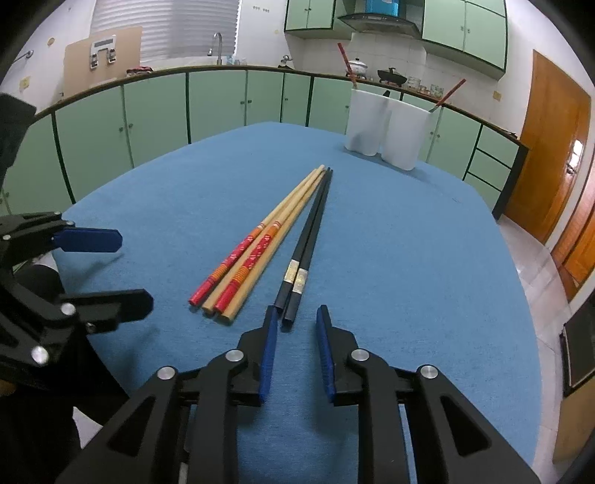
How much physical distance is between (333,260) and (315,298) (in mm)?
40

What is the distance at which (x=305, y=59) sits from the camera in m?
2.155

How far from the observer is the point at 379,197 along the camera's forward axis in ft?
0.862

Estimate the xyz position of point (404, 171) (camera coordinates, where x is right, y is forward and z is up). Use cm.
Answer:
(19.1, 36.1, 14.9)

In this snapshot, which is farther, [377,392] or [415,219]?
[415,219]

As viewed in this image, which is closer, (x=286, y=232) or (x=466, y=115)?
(x=286, y=232)

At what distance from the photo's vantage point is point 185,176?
0.867 feet

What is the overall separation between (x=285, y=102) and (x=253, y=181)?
1.997m

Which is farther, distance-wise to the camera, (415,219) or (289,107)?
(289,107)

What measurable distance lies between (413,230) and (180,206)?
244 millimetres

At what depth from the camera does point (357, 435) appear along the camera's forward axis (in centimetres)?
8.3

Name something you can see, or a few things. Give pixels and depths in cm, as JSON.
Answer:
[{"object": "white two-part holder", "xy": [387, 127], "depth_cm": 34.2}]

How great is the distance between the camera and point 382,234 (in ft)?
0.672

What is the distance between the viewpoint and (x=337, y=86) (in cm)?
174.0

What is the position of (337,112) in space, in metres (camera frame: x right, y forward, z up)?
(0.389, 1.912, 1.382)

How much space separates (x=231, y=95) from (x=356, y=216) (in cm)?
164.9

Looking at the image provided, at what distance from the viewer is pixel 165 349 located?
4.14 inches

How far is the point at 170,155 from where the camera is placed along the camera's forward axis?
327mm
